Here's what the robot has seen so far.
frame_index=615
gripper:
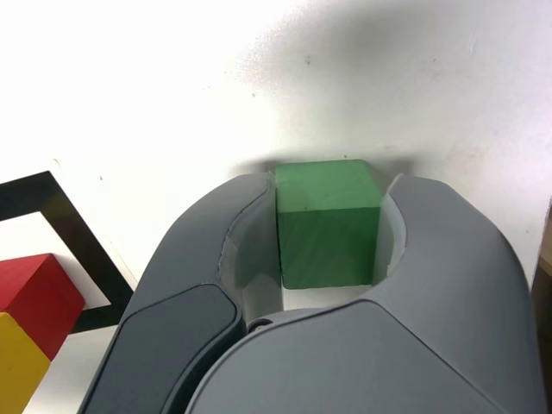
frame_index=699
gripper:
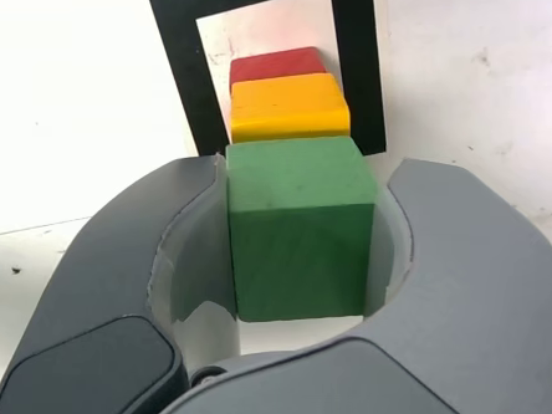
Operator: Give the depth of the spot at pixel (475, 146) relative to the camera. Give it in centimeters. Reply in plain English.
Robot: The picture puts the spot at pixel (475, 146) at a depth of 26.4 centimetres.
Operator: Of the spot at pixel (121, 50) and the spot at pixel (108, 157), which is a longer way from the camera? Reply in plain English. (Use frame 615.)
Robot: Out of the spot at pixel (121, 50) and the spot at pixel (108, 157), the one further from the camera is the spot at pixel (108, 157).
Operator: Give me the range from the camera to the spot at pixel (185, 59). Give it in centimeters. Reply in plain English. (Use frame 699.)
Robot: Measured from the camera, the spot at pixel (185, 59) is 22.9 centimetres away.
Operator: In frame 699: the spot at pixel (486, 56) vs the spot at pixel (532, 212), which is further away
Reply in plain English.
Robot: Looking at the spot at pixel (486, 56) and the spot at pixel (532, 212), the one further back is the spot at pixel (532, 212).
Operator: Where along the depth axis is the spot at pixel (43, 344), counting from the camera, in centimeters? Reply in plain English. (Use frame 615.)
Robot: The spot at pixel (43, 344) sits 16.5 centimetres from the camera.
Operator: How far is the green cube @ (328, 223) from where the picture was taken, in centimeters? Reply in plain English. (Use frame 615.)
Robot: The z-distance from the camera to the green cube @ (328, 223) is 11.6 centimetres.
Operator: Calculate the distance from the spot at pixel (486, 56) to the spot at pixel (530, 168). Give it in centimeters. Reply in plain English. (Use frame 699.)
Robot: The segment joining the spot at pixel (486, 56) and the spot at pixel (530, 168) has a length of 7.1 centimetres.
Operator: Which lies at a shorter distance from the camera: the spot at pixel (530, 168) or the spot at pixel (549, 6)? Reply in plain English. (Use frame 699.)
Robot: Between the spot at pixel (530, 168) and the spot at pixel (549, 6), the lens is nearest to the spot at pixel (549, 6).
